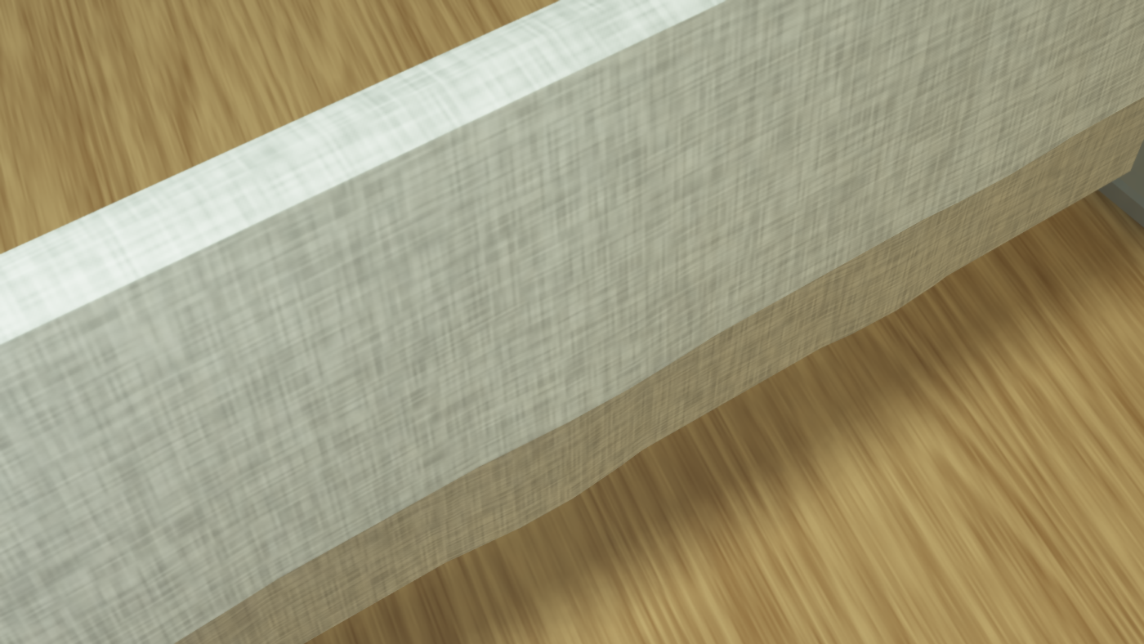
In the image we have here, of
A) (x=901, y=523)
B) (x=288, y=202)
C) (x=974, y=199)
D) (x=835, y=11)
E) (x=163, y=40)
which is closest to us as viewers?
(x=288, y=202)

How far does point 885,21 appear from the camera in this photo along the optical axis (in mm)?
322

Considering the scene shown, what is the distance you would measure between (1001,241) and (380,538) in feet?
0.714

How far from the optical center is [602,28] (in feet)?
0.926

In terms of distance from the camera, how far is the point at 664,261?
0.332 metres

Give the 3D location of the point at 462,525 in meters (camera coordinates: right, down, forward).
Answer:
(-0.029, 0.053, 0.410)

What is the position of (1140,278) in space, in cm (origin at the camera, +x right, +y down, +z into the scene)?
(20.7, -1.6, 57.2)

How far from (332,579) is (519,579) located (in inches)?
4.62

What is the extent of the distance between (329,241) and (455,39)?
403 millimetres

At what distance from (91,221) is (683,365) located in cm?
19.9

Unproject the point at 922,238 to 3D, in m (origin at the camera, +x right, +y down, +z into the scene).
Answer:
(0.100, -0.024, 0.448)

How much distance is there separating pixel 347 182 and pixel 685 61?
7.1cm

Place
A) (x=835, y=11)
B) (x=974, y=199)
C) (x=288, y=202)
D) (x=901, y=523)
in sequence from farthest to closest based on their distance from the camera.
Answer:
(x=901, y=523) > (x=974, y=199) > (x=835, y=11) > (x=288, y=202)

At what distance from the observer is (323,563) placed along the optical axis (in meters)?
0.384

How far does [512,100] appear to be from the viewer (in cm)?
27.3

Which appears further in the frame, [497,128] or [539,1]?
[539,1]

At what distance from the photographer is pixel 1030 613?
49.0 centimetres

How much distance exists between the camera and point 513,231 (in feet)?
0.973

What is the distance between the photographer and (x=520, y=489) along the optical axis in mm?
412

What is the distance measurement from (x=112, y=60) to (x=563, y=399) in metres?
0.385

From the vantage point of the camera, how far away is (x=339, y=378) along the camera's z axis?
0.295 meters

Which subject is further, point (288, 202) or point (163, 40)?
point (163, 40)
